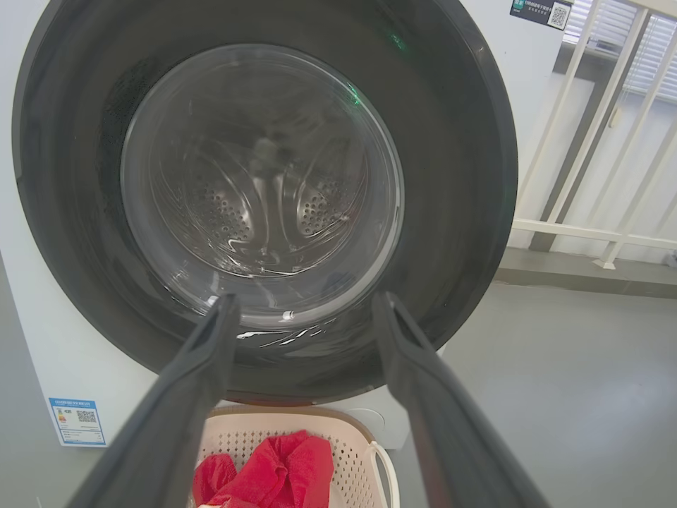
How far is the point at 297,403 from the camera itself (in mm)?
425

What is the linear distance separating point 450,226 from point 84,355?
1.596 feet

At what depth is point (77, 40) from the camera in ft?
0.833

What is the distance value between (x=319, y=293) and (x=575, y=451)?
681mm

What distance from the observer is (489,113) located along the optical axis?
0.292m

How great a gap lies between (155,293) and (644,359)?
1356 millimetres

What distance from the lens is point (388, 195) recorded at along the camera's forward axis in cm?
39.1

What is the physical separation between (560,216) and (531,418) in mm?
1053

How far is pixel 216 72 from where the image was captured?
1.037 feet

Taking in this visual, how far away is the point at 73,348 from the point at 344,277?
36.8 cm

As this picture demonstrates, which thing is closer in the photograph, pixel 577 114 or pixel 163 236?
pixel 163 236

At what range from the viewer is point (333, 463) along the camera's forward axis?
0.540 metres

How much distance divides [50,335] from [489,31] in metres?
0.620

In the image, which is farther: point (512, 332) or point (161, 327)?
point (512, 332)

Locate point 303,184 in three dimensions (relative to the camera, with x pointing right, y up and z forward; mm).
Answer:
(-42, 84, 414)

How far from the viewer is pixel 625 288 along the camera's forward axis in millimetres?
1490

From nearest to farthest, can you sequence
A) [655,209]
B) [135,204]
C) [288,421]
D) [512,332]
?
[135,204], [288,421], [512,332], [655,209]

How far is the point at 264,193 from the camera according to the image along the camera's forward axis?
0.416m

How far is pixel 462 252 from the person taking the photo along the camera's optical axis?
36.3cm

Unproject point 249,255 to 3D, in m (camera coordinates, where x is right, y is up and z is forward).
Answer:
(-0.118, -0.003, 0.450)

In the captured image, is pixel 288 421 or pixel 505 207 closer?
pixel 505 207

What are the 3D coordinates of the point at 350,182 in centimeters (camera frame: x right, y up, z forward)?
(1.4, 8.3, 40.3)

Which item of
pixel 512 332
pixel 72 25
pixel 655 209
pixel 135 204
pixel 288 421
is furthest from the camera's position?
pixel 655 209
